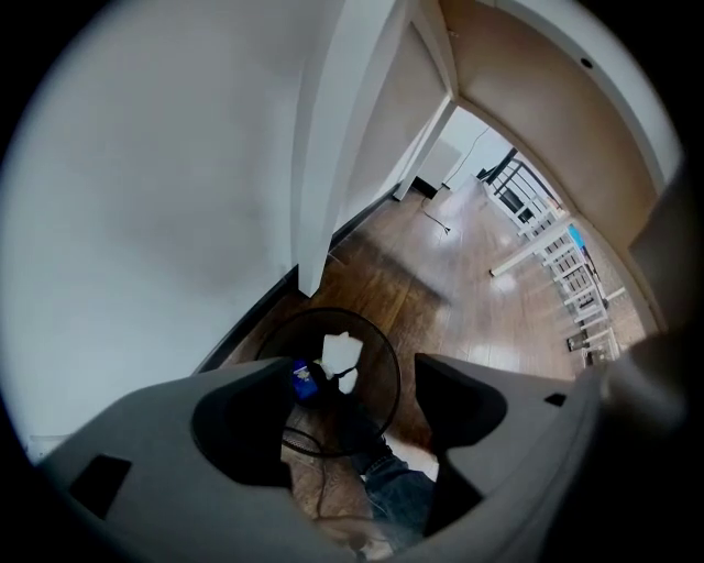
The camera is separated from the point at (x=240, y=360) by 39.0 cm.
Measured from the camera, the farther of the point at (x=332, y=302) and the point at (x=501, y=253) is the point at (x=501, y=253).
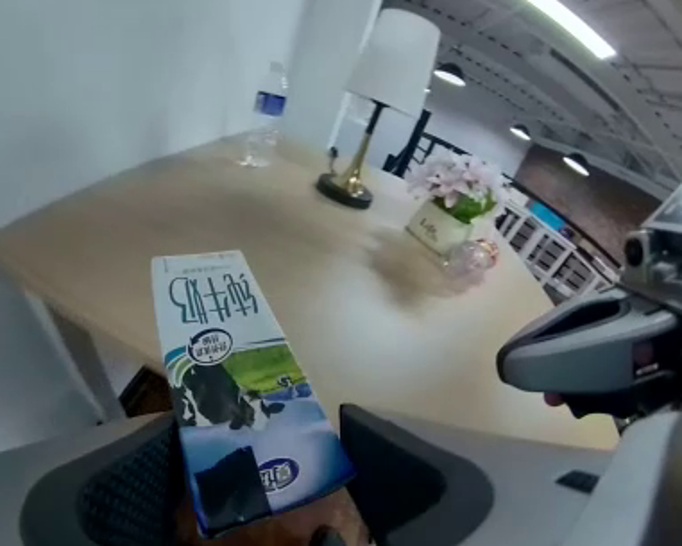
The camera is separated from the point at (x=101, y=308) by 16.3 cm.
Measured from the camera, the farther of the milk carton at (x=217, y=346) and the point at (x=260, y=224) is the point at (x=260, y=224).
